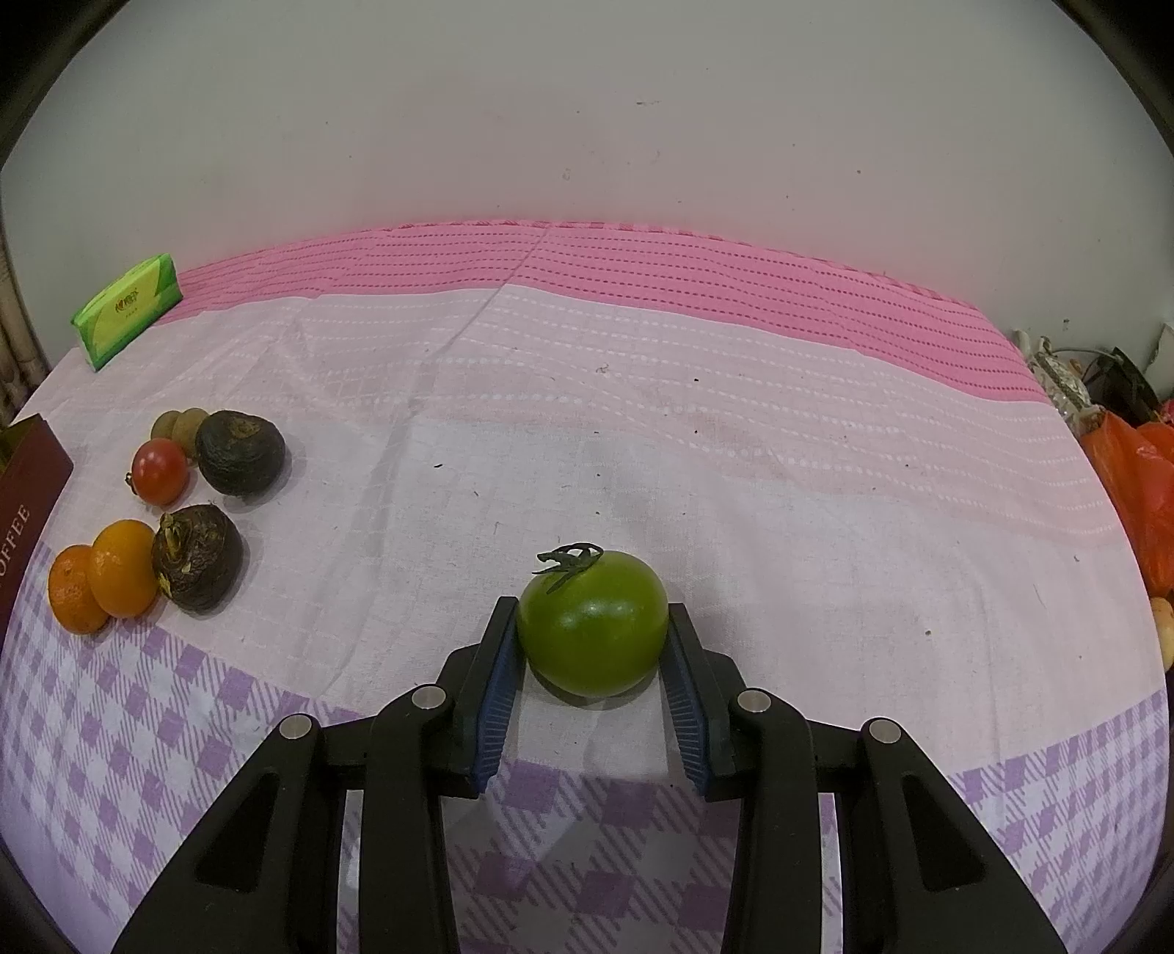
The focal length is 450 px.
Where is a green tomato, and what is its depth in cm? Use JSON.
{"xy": [593, 633], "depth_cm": 9.6}
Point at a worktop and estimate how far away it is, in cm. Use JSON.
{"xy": [734, 456], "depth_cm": 17.3}
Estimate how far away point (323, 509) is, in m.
0.15
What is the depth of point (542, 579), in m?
0.11
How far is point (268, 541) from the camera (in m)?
0.14
